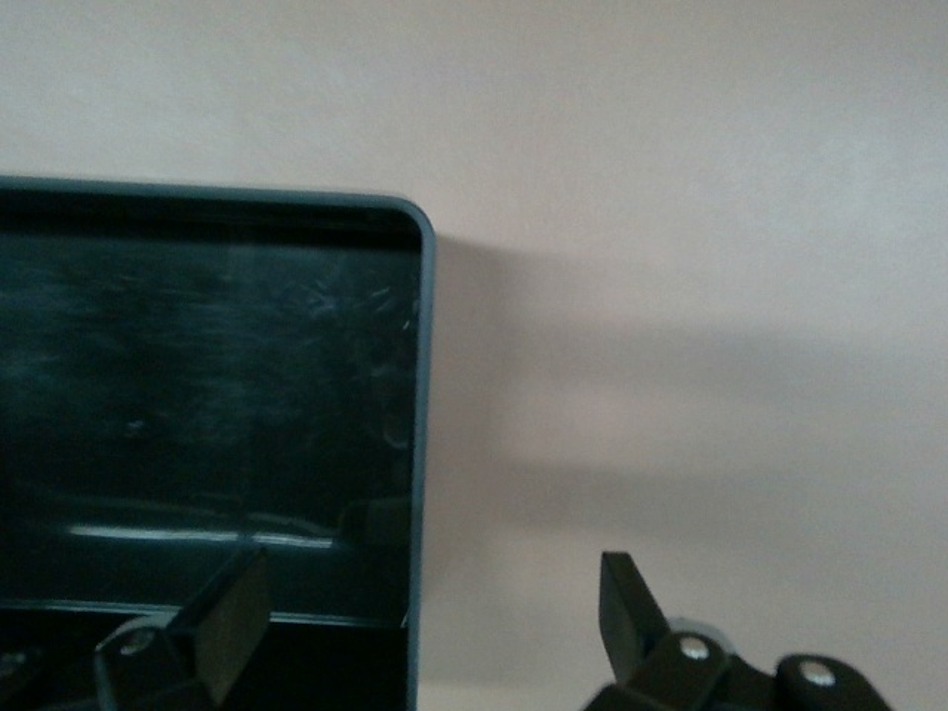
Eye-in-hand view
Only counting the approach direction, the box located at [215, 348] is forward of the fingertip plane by 0.142 m.
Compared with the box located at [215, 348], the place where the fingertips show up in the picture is lower.
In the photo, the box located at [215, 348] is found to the left of the gripper.
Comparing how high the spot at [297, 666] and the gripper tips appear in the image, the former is lower.
